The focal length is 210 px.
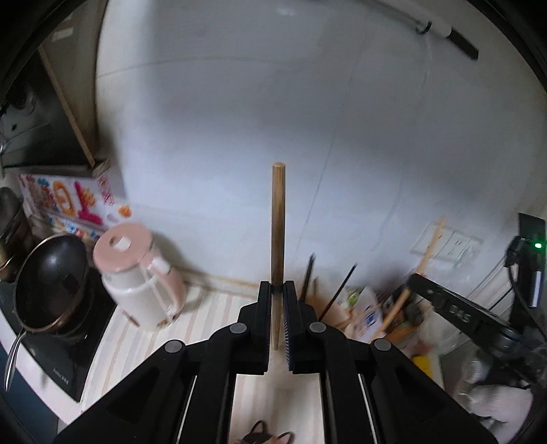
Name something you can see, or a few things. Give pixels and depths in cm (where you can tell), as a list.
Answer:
- dark wok (51,283)
- striped counter (212,307): 49.6 cm
- pink-lidded kettle (136,280): 30.3 cm
- wooden chopstick (277,218)
- white tiled wall (308,102): 24.9 cm

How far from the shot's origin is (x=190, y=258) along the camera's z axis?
48.4 centimetres

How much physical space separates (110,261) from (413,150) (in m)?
0.54

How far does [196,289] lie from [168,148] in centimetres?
37.3

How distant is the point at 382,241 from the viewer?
403 millimetres

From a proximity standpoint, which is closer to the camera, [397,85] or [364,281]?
[397,85]

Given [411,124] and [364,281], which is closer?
[411,124]

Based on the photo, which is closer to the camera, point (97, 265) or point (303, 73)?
point (303, 73)

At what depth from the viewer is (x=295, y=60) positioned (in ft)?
0.69

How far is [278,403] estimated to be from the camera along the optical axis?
340mm

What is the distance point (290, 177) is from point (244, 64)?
0.19 meters

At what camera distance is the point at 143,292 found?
12.64 inches

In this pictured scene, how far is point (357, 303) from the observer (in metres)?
0.42

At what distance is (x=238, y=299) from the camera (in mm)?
533

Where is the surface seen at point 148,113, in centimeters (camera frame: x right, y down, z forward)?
(-21.2, -19.6, 25.9)

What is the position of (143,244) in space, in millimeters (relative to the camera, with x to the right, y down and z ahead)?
(-237, 22, 318)

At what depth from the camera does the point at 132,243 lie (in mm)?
313

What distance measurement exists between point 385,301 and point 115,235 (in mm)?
649
